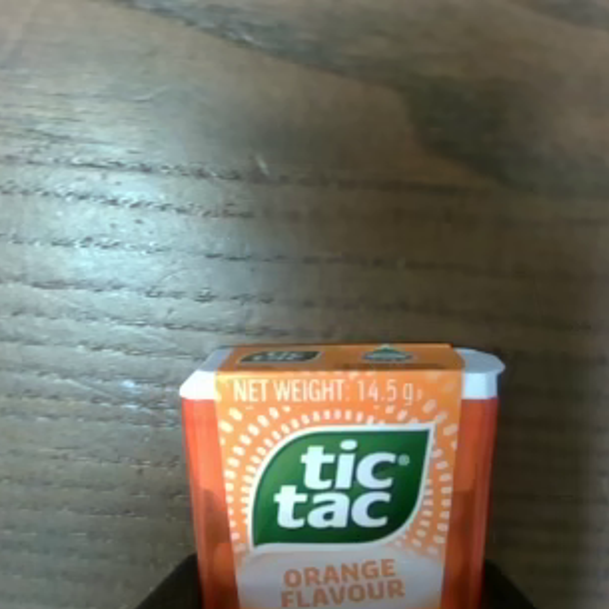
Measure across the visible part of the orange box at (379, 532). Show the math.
True size ≈ 3.3 cm
Opposite edges: (196, 532), (484, 532)
Apparent size = 484 - 196 = 288 px
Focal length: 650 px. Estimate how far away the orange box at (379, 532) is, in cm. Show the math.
Distance from the camera = focal length · true size / apparent size = 650 · 3.3 / 288 = 7.4 cm
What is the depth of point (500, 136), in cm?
8.1
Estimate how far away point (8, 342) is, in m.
0.084
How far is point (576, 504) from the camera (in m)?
0.092
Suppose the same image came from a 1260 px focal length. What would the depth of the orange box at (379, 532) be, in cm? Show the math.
Distance from the camera = focal length · true size / apparent size = 1260 · 3.3 / 288 = 14.4 cm
